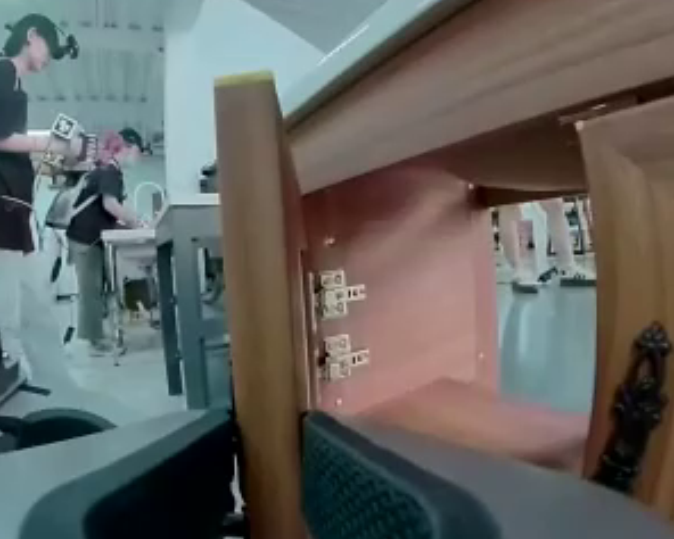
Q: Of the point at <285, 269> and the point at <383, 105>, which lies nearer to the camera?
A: The point at <285, 269>
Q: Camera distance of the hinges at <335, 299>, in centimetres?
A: 39.3 cm
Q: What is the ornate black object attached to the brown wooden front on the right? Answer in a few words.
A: A cabinet door handle
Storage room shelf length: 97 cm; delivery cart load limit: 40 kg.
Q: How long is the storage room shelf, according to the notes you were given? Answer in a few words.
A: 97 cm
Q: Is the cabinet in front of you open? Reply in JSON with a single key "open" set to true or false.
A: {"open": true}
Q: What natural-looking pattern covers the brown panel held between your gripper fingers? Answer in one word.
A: woodgrain
